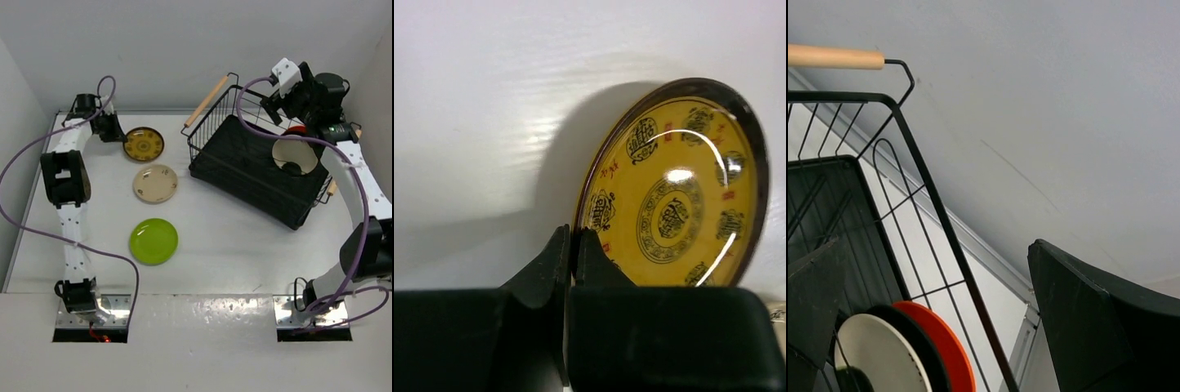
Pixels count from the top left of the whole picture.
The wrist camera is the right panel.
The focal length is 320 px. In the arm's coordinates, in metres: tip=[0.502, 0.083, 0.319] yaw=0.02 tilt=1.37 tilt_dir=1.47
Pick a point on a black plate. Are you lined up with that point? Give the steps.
Black plate: at (926, 343)
Going straight down, the gripper lands at: (806, 321)
Gap right in the picture ≈ 0.091 m
Gap up in the picture ≈ -0.030 m
Picture right, in the arm's axes = (cos(yaw), sin(yaw)) = (cos(0.02), sin(0.02)) = (1.000, 0.020)
Picture up, in the arm's axes = (-sin(yaw), cos(yaw)) = (-0.020, 1.000)
Move = gap right × picture right + gap up × picture up = 0.091 × (1.000, 0.020) + (-0.030) × (-0.020, 1.000) = (0.092, -0.028) m
Target = tip + move = (0.502, 0.083) + (0.092, -0.028) = (0.594, 0.055) m
Length of the move = √(0.092² + (-0.028)²) = 0.096 m
Lined up (within 0.02 m)? 0.096 ≥ 0.02, so no
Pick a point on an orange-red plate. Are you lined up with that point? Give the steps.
Orange-red plate: at (950, 338)
Going straight down, the gripper lands at: (806, 321)
Gap right in the picture ≈ 0.118 m
Gap up in the picture ≈ -0.025 m
Picture right, in the arm's axes = (cos(yaw), sin(yaw)) = (cos(0.02), sin(0.02)) = (1.000, 0.020)
Picture up, in the arm's axes = (-sin(yaw), cos(yaw)) = (-0.020, 1.000)
Move = gap right × picture right + gap up × picture up = 0.118 × (1.000, 0.020) + (-0.025) × (-0.020, 1.000) = (0.118, -0.023) m
Target = tip + move = (0.502, 0.083) + (0.118, -0.023) = (0.620, 0.060) m
Length of the move = √(0.118² + (-0.023)²) = 0.120 m
Lined up (within 0.02 m)? 0.120 ≥ 0.02, so no
